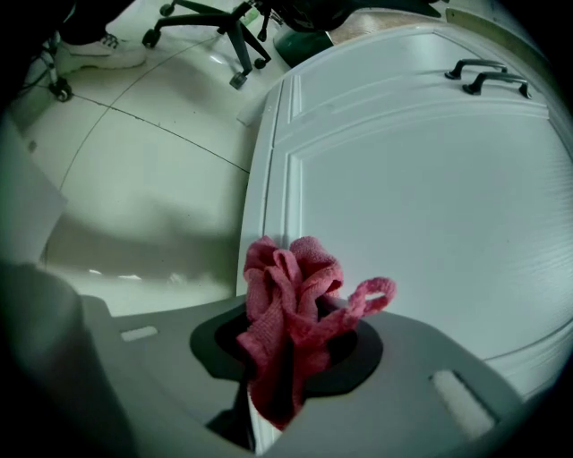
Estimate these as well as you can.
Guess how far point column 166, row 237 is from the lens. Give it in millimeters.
around 226 mm
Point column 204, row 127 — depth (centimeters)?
around 29.8 cm
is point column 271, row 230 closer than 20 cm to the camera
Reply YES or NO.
YES
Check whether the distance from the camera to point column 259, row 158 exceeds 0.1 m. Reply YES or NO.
YES
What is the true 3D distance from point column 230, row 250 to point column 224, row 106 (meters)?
around 0.476 m
